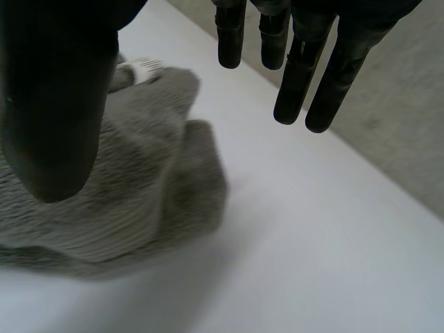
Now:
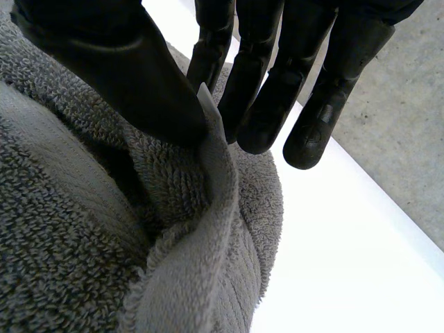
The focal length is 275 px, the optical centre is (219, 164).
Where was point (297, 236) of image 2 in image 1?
[310, 242]
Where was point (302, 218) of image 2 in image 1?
[314, 227]
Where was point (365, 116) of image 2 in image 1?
[373, 121]
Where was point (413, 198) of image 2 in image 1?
[426, 191]
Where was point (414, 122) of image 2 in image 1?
[419, 122]
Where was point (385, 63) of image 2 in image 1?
[385, 72]
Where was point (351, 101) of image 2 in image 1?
[359, 110]
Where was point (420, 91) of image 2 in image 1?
[420, 94]
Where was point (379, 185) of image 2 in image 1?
[393, 181]
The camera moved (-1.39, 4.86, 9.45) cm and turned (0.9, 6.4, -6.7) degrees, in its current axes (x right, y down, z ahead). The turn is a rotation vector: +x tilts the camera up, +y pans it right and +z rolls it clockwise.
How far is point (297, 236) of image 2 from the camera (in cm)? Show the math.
Same point in image 1: (310, 242)
Lens distortion: small
Corrected for the turn = (310, 242) rotated by (-0.9, -6.4, 6.7) degrees = (268, 253)
Shift in x = 268 - 297 = -29 px
Pixels from centre = 268 - 219 = 49 px
Depth = (focal length × move right - pixels from centre × move ahead) / shift = (275 × (-1.39) - 49 × 9.45) / (-29) = (-382.25 - 463.05) / (-29) = -845.3 / (-29) = 29.1 cm
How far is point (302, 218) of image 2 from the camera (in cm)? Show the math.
Same point in image 1: (314, 227)
Lens distortion: small
Corrected for the turn = (314, 227) rotated by (-0.9, -6.4, 6.7) degrees = (273, 238)
Shift in x = 273 - 302 = -29 px
Pixels from centre = 273 - 219 = 54 px
Depth = (focal length × move right - pixels from centre × move ahead) / shift = (275 × (-1.39) - 54 × 9.45) / (-29) = (-382.25 - 510.3) / (-29) = -892.55 / (-29) = 30.8 cm
